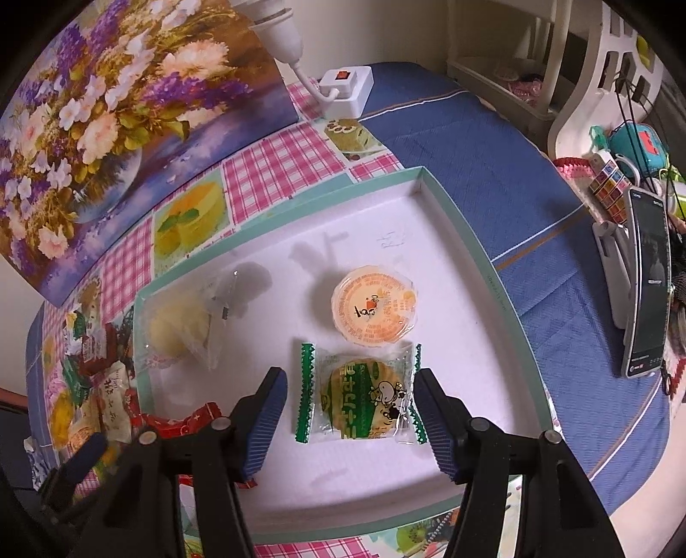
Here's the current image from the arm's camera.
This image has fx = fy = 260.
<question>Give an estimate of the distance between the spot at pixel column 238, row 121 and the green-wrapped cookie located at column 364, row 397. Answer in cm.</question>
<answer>34 cm</answer>
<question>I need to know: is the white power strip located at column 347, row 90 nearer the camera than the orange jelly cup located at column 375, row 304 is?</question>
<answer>No</answer>
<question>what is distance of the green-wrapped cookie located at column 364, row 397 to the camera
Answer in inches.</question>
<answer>6 in</answer>
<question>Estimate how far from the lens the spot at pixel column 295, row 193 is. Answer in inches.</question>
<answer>9 in</answer>
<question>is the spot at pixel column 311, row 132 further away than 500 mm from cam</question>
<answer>No</answer>
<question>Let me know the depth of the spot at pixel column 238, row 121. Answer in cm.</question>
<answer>25 cm</answer>
